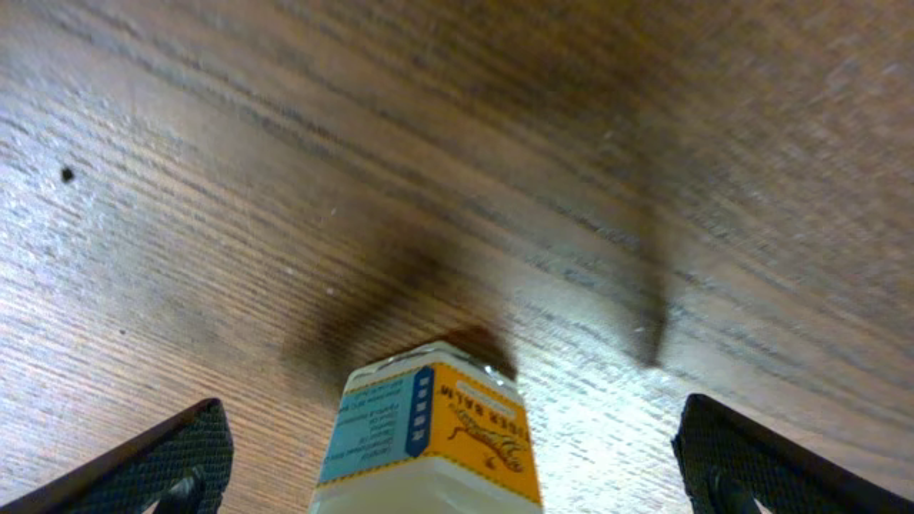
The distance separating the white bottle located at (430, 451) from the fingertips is 23 millimetres.
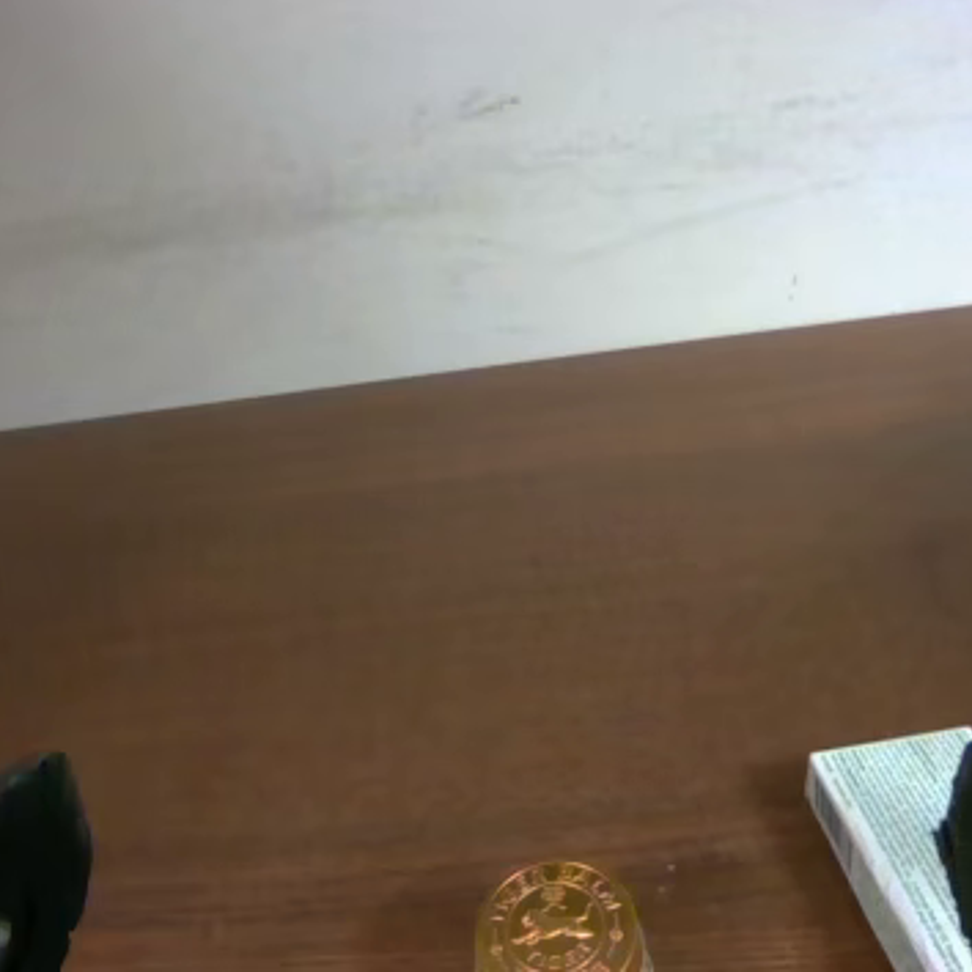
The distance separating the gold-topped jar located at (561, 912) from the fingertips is 131 millimetres.
